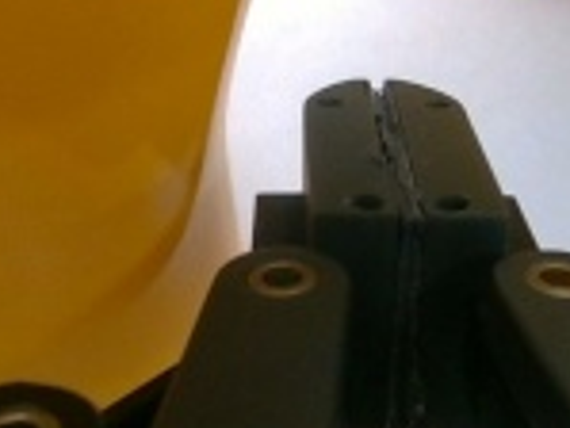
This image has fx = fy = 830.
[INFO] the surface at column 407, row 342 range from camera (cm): 8.9
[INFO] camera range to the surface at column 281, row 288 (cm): 8.1
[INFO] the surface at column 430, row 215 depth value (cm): 8.5
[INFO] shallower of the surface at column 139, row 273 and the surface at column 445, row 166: surface at column 445, row 166
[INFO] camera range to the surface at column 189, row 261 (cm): 15.9
